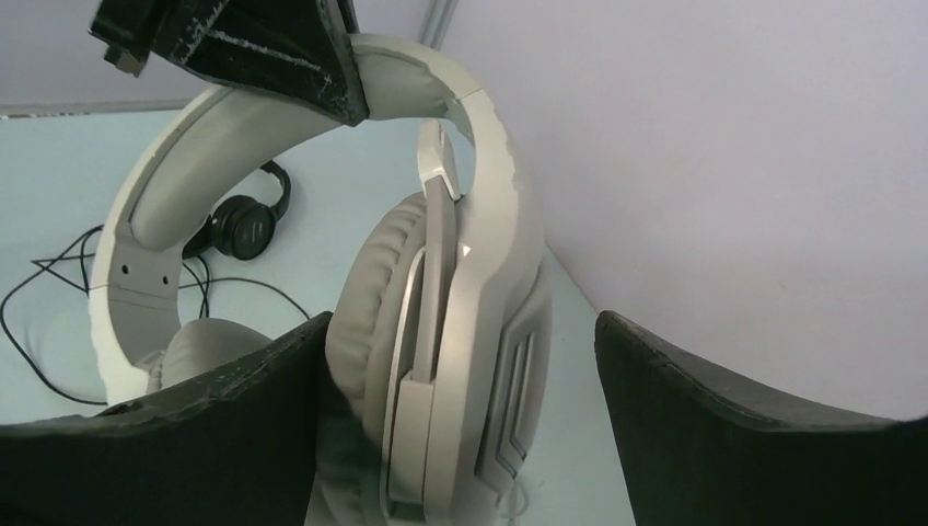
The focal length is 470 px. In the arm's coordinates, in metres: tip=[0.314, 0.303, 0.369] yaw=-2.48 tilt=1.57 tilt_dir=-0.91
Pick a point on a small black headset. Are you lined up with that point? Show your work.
Small black headset: at (236, 230)
Going straight down, the gripper lands at: (465, 320)
Error right in the picture ≈ -0.138 m
Error up in the picture ≈ 0.257 m
Picture right, in the arm's axes = (cos(yaw), sin(yaw)) = (cos(-2.48), sin(-2.48)) = (-0.789, -0.614)
Picture up, in the arm's axes = (-sin(yaw), cos(yaw)) = (0.614, -0.789)
Move = error right · picture right + error up · picture up = -0.138 · (-0.789, -0.614) + 0.257 · (0.614, -0.789) = (0.267, -0.118) m
New position = tip + move = (0.314, 0.303) + (0.267, -0.118) = (0.581, 0.185) m
Length of the move = √(0.267² + (-0.118)²) = 0.292 m
Lined up (within 0.02 m)? 0.292 ≥ 0.02, so no
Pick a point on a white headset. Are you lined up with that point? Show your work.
White headset: at (439, 336)
Going straight down, the gripper lands at: (465, 320)
Error right in the picture ≈ -0.018 m
Error up in the picture ≈ -0.024 m
Picture right, in the arm's axes = (cos(yaw), sin(yaw)) = (cos(-2.48), sin(-2.48)) = (-0.789, -0.614)
Picture up, in the arm's axes = (-sin(yaw), cos(yaw)) = (0.614, -0.789)
Move = error right · picture right + error up · picture up = -0.018 · (-0.789, -0.614) + (-0.024) · (0.614, -0.789) = (-0.001, 0.030) m
New position = tip + move = (0.314, 0.303) + (-0.001, 0.030) = (0.313, 0.333) m
Length of the move = √((-0.001)² + 0.030²) = 0.030 m
Lined up (within 0.02 m)? 0.030 ≥ 0.02, so no
